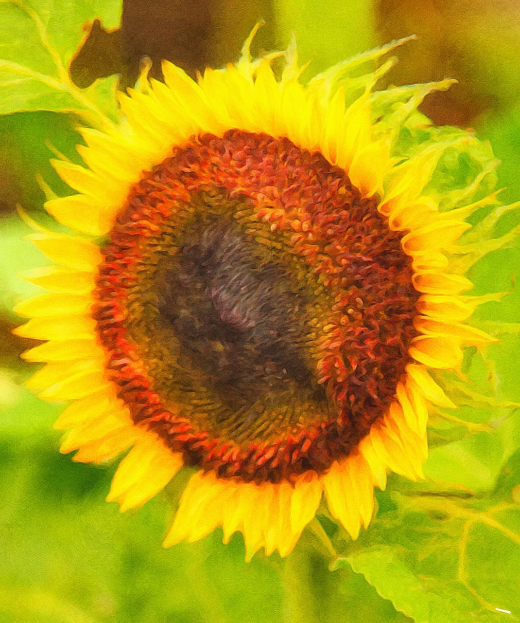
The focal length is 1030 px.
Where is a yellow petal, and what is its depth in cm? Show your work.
Position in the image: (58, 328)
Edges: (12, 330), (95, 327)
Apparent size = sqrt((95 - 12)^2 + (330 - 327)^2) = 83 px
True size ≈ 3.4 cm
Distance from the camera = focal length * true size / apparent size = 1030 * 3.4 / 83 = 42.2 cm
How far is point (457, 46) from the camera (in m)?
0.450
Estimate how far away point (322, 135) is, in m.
0.388
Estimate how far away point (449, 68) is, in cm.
44.8
